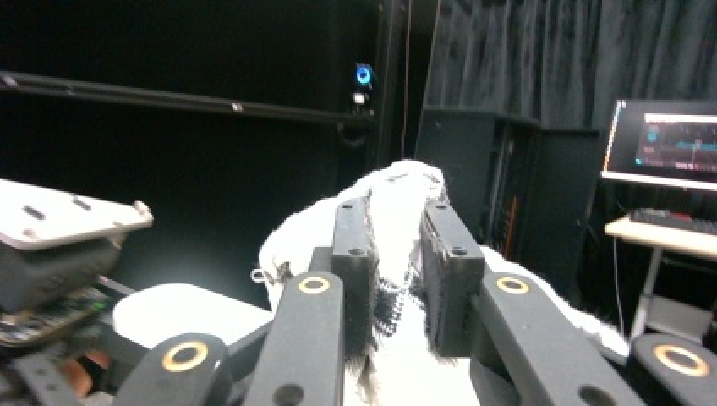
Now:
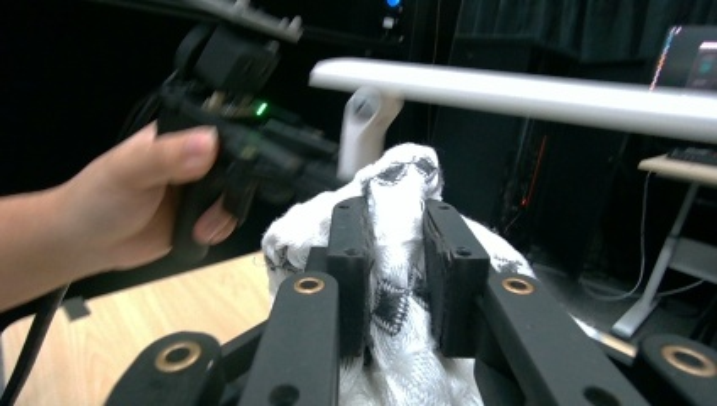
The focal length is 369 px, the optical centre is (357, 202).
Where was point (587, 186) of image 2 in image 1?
[560, 248]
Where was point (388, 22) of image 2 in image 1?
[358, 98]
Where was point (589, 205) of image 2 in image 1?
[563, 267]
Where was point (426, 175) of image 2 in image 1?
moved
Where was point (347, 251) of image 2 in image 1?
moved
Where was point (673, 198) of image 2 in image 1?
[642, 257]
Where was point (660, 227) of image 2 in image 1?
[633, 286]
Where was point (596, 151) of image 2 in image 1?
[564, 213]
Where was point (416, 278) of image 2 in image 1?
moved
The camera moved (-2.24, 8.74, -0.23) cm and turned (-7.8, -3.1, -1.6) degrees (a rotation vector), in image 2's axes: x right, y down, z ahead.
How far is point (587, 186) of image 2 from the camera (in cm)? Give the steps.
In image 1: (560, 248)
Lens distortion: small
Without the rotation = (560, 248) rotated by (7.8, 3.1, 1.6) degrees = (584, 204)
Parallax in y = 204 - 186 = 18 px
Pixels from centre = 204 - 202 = 2 px
Depth = (focal length * move down - pixels from centre * move ahead) / parallax = (369 * 8.74 - 2 * (-0.23)) / 18 = (3225.06 - (-0.46)) / 18 = 3225.52 / 18 = 179.2 cm
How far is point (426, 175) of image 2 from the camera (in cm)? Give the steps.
In image 1: it moved, so can't triangulate
Depth by eye: about 11.9 cm
